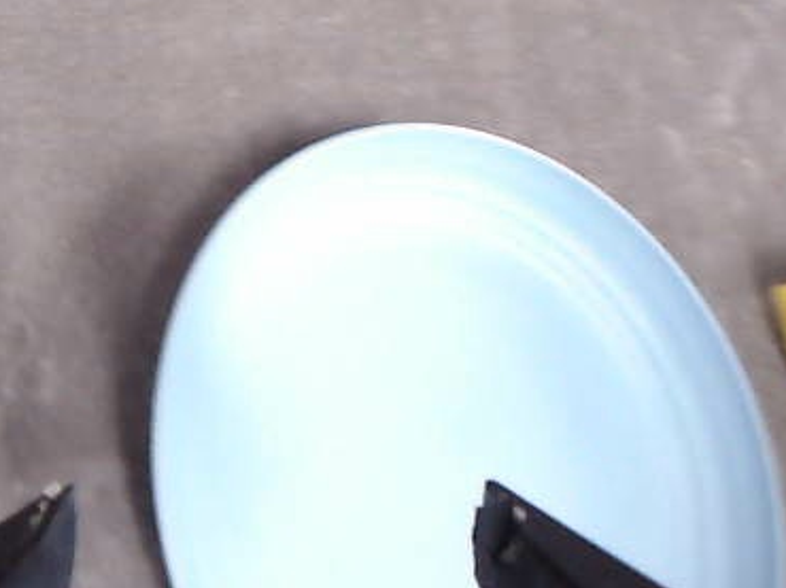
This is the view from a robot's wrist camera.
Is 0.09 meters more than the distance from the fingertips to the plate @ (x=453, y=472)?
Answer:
no
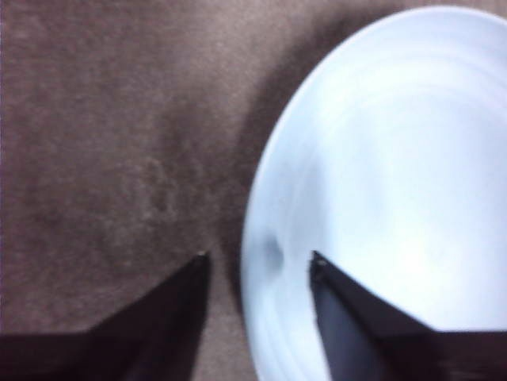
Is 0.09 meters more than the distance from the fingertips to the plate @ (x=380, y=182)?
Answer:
yes
